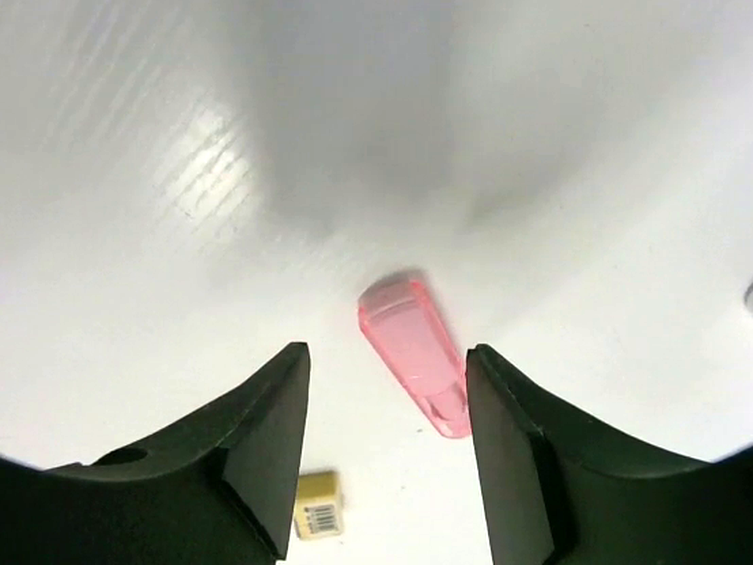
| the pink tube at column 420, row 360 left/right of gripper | right |
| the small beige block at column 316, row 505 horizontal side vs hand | left |
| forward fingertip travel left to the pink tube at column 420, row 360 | 1.2 in |
